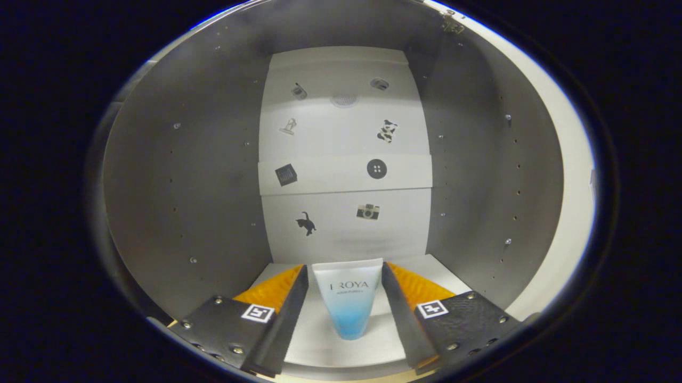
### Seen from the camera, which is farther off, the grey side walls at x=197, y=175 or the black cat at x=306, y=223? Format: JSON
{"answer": "black cat"}

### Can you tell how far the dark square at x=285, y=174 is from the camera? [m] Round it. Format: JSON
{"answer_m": 0.31}

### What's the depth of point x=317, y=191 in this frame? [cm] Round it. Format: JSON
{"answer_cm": 32}

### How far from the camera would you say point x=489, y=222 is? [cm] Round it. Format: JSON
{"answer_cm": 16}

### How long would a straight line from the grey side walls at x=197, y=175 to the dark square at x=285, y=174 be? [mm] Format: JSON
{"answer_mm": 180}

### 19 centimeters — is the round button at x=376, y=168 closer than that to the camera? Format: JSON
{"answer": false}

